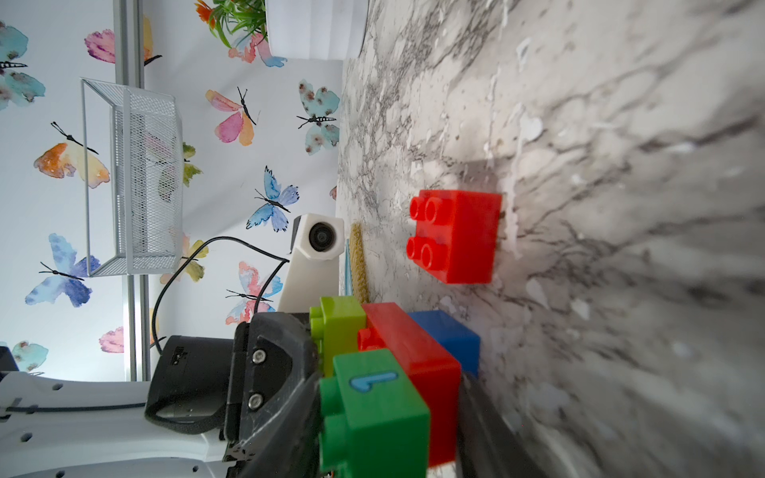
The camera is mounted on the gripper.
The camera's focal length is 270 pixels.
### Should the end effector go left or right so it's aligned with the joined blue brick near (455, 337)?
right

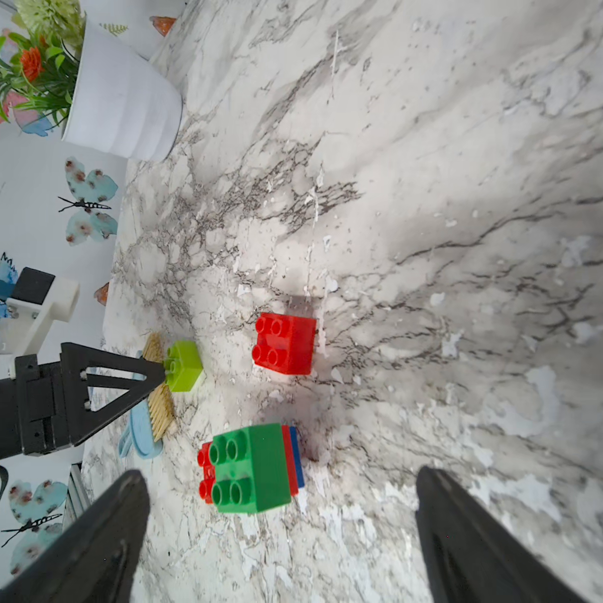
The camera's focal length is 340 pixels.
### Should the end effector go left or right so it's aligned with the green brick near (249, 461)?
left

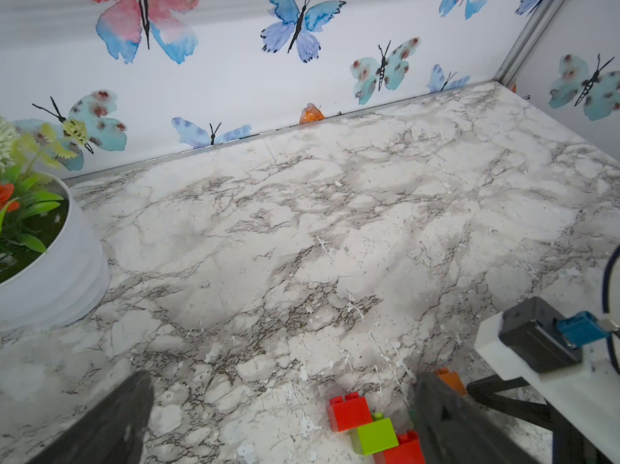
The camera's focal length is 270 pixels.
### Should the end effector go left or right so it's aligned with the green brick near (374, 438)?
right

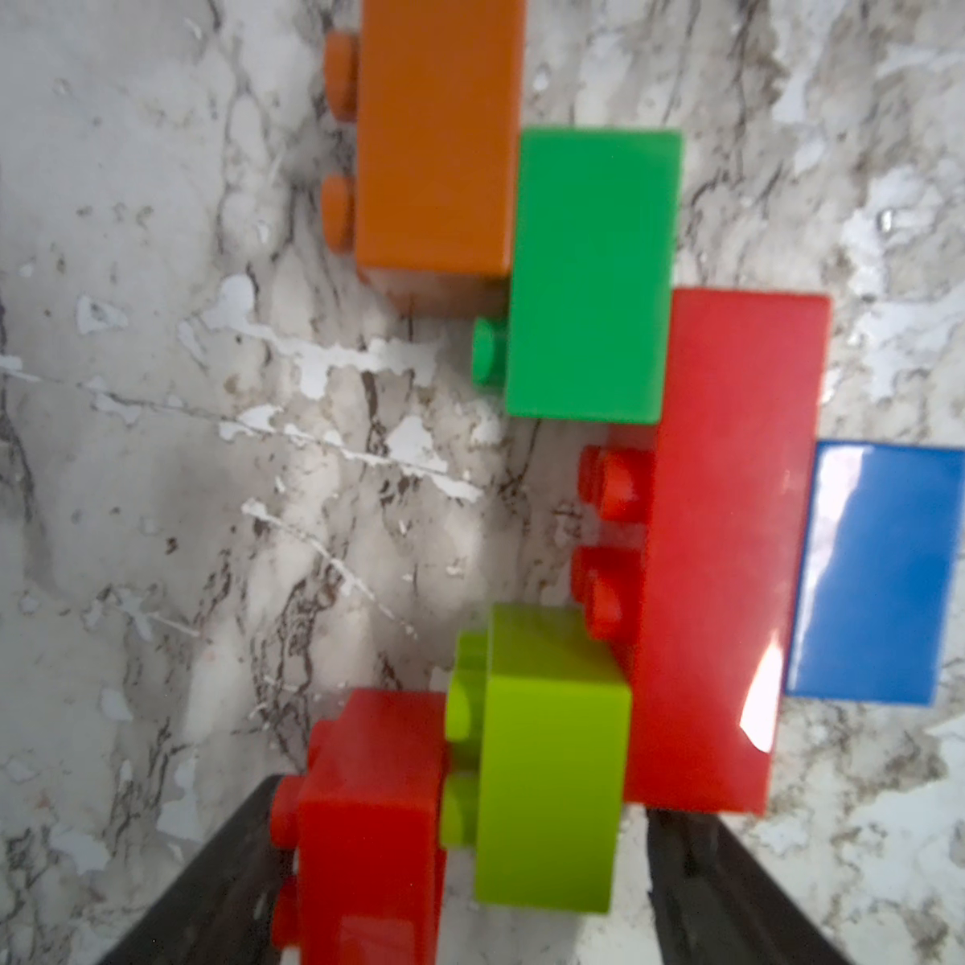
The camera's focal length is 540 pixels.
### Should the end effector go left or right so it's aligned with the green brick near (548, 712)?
right

